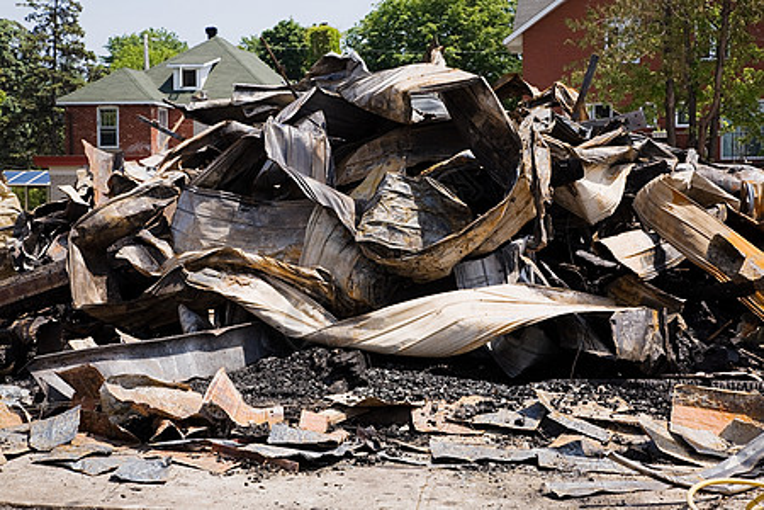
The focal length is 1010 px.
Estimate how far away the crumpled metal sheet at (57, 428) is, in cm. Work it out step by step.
Opposite edges: (28, 440), (80, 422)
True size ≈ 27.5 cm
Size in pixels = √((80 − 28)² + (440 − 422)²) = 55 px
Depth = focal length × true size / size in pixels = 1010 × 27.5 / 55 = 505.0 cm
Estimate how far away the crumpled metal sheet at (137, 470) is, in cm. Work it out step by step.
Opposite edges: (113, 471), (169, 470)
True size ≈ 24.9 cm
Size in pixels = √((169 − 113)² + (471 − 470)²) = 56 px
Depth = focal length × true size / size in pixels = 1010 × 24.9 / 56 = 449.1 cm
